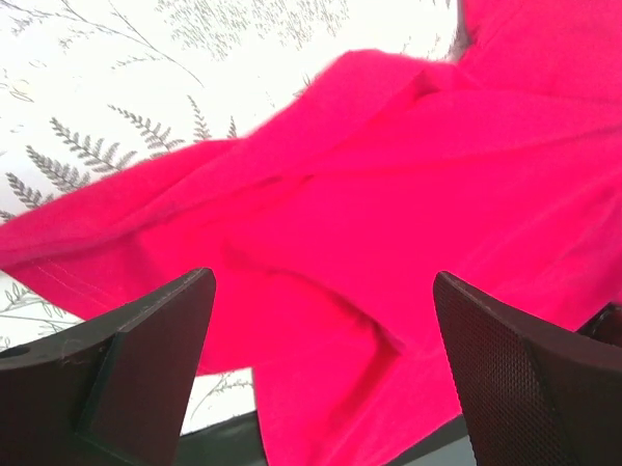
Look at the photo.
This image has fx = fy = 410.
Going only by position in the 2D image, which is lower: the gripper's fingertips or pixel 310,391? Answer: pixel 310,391
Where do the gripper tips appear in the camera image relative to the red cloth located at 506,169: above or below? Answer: below
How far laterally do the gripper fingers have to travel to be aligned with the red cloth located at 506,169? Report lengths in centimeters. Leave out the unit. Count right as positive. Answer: 15.5
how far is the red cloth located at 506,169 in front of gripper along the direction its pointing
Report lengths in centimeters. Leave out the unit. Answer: 17.9
